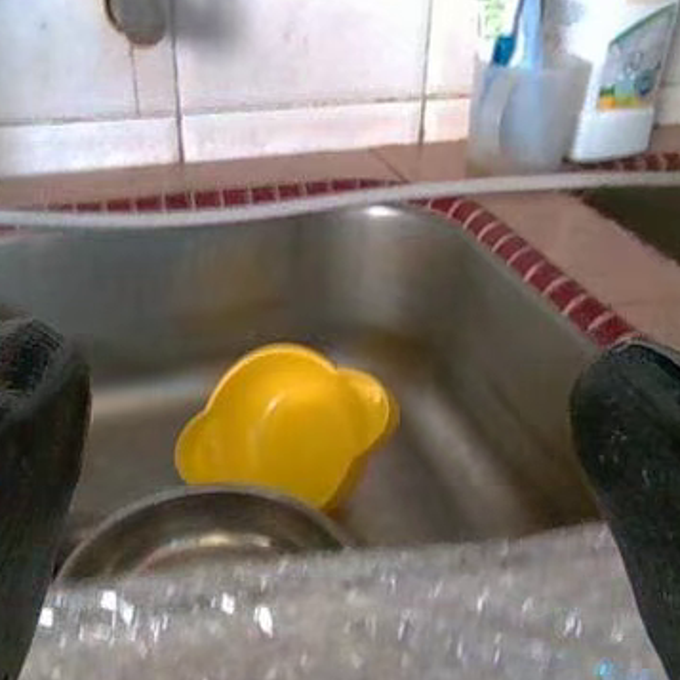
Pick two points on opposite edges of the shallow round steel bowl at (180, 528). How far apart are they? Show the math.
Physical size ≈ 12.8 cm
Edge pixels: (82, 541), (316, 512)
Apparent size = √((316 - 82)² + (541 - 512)²) = 236 px
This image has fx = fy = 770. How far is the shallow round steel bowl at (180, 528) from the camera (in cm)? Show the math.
Distance = focal length · physical size / apparent size = 770 · 12.8 / 236 = 41.8 cm
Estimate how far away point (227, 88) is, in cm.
55.8
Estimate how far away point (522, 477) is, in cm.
43.9
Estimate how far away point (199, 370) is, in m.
0.555
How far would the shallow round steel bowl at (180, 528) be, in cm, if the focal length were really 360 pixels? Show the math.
Distance = focal length · physical size / apparent size = 360 · 12.8 / 236 = 19.5 cm
